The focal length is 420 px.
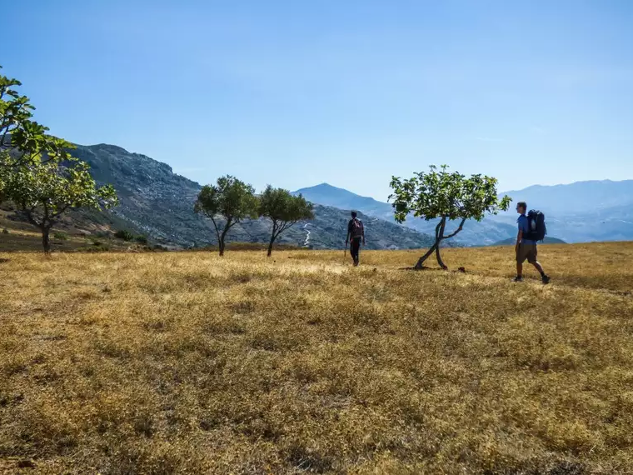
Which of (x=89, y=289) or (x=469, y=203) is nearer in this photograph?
(x=89, y=289)

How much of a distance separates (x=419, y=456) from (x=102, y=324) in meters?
9.27

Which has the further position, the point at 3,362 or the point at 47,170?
the point at 47,170

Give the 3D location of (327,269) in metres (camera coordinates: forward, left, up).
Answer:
(23.34, -0.63, -1.79)

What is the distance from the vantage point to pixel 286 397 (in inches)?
327

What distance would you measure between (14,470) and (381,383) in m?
6.43

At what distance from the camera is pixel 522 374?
978 cm

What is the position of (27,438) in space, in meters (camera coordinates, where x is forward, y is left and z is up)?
(6.76, 4.65, -3.24)

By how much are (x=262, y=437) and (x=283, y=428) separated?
39 cm

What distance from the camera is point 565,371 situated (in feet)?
32.8

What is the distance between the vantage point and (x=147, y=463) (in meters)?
6.27

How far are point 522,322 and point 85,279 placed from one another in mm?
17286

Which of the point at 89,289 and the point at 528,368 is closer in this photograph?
the point at 528,368

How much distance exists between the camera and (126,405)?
25.2 ft

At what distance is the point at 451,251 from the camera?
5848 cm

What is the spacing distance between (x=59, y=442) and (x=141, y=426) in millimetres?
1205

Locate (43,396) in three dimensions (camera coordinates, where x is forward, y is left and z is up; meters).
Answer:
(7.81, 5.07, -2.95)

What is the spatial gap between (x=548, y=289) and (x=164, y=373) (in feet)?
55.9

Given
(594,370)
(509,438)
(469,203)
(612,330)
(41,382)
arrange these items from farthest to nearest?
1. (469,203)
2. (612,330)
3. (594,370)
4. (41,382)
5. (509,438)

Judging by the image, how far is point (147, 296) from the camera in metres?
15.5

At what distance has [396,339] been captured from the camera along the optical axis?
11712 millimetres

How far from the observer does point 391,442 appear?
276 inches

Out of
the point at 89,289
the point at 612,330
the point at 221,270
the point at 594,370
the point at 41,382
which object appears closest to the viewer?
the point at 41,382
